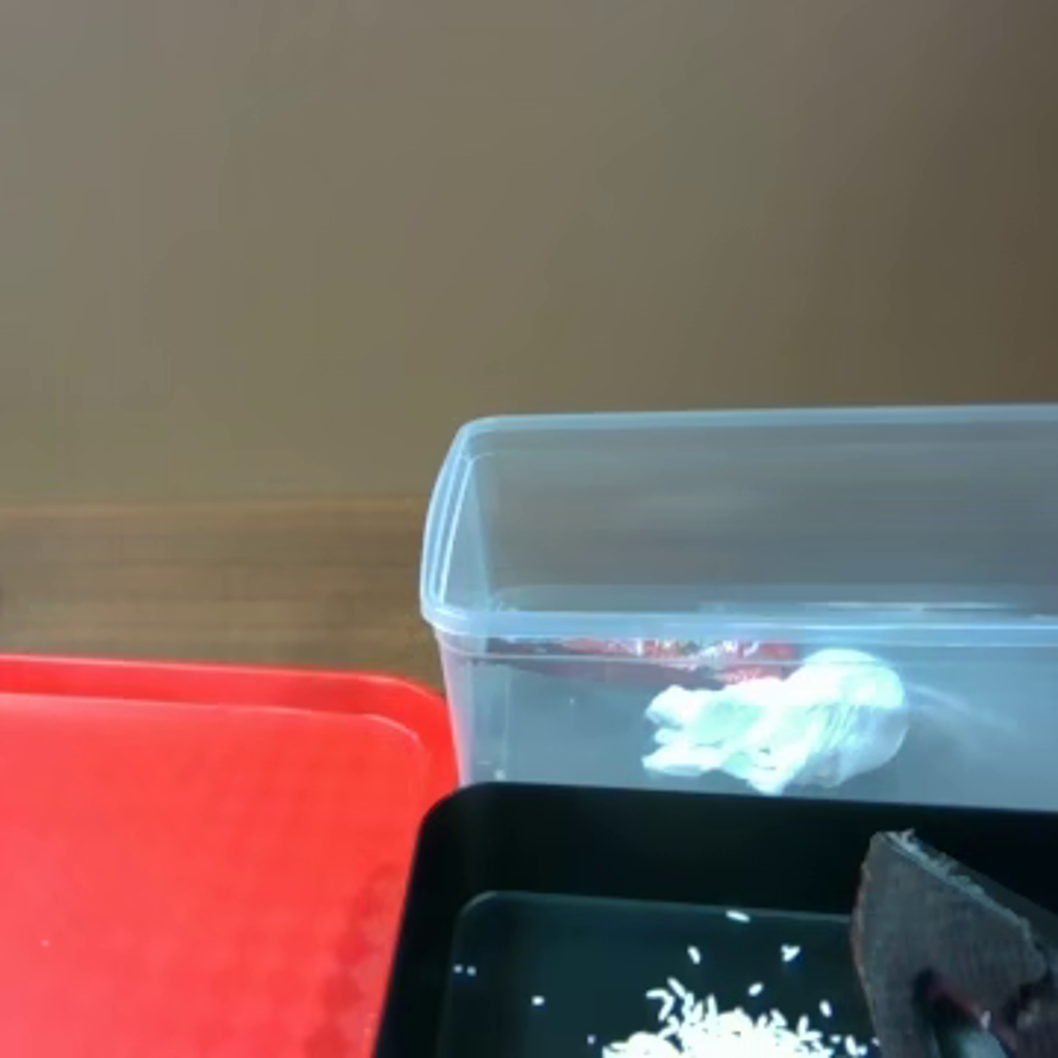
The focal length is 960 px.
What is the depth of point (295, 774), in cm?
38.9
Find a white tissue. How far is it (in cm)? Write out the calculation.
Location: (806, 730)
Endpoints: (644, 764), (904, 699)
Span in the image = √((904 − 644)² + (764 − 699)²) = 268 px
Actual span ≈ 8.1 cm
Distance = focal length × actual span ÷ span in the image = 960 × 8.1 ÷ 268 = 29.0 cm
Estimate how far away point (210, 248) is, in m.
0.584
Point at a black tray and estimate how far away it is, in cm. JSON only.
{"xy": [577, 880], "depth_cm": 32.0}
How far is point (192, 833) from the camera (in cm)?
36.2
